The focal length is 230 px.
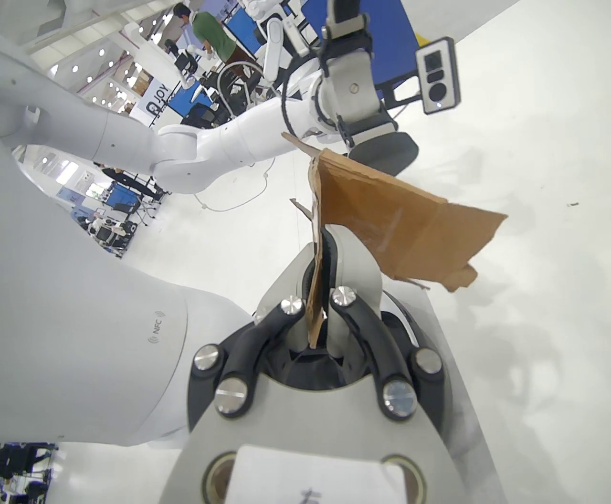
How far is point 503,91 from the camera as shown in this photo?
0.389m

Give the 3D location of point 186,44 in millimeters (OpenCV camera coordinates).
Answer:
(-2316, -3618, 4022)

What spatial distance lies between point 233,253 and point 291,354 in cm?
229.3

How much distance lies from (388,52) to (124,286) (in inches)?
58.77

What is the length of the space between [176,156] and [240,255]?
1.849 metres

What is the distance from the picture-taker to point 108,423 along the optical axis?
0.218 metres

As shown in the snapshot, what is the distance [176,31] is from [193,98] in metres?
1.919

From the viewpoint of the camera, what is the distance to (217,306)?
1.168ft

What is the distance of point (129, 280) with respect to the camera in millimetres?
267

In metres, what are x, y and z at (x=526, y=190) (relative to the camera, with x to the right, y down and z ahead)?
(0.292, -0.067, 0.304)

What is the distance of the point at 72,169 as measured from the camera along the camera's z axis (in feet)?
15.165

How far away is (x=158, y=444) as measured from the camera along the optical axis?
0.966ft

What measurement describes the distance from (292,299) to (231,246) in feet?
7.829

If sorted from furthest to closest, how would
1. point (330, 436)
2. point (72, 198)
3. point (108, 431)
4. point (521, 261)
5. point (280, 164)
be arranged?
point (72, 198), point (280, 164), point (521, 261), point (108, 431), point (330, 436)

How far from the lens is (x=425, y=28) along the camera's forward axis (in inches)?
71.99

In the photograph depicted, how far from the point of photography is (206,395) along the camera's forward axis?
0.199 feet

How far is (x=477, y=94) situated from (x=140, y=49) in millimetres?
6729

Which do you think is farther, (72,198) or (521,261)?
(72,198)

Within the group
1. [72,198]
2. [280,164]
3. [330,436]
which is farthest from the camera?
[72,198]

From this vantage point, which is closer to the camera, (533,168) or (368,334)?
(368,334)

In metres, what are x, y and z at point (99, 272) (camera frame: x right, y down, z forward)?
(-0.233, 0.036, 0.238)

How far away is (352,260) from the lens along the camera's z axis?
0.340ft

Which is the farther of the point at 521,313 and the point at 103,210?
the point at 103,210
